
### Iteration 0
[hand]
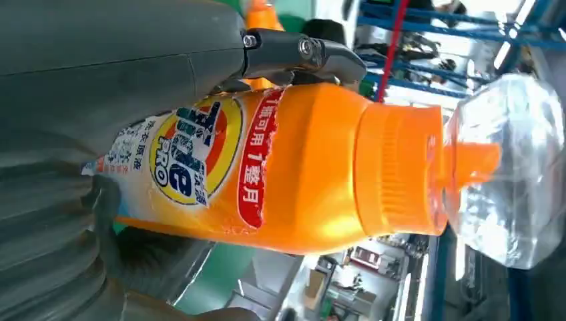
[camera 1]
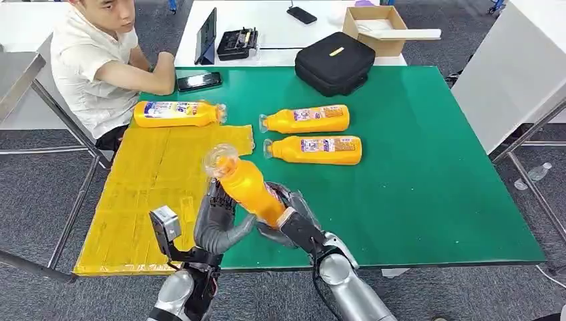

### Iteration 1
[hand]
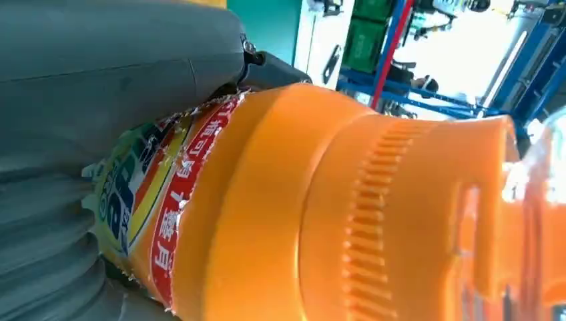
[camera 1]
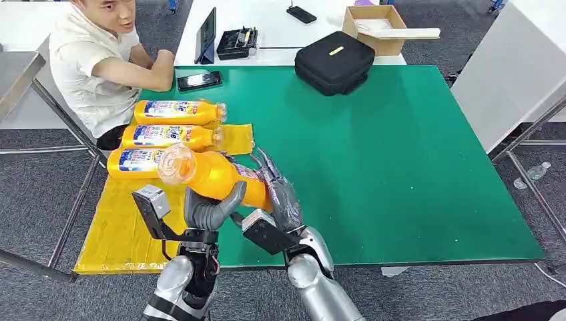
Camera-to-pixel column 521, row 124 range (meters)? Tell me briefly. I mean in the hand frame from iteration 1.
That's 2.336 m.
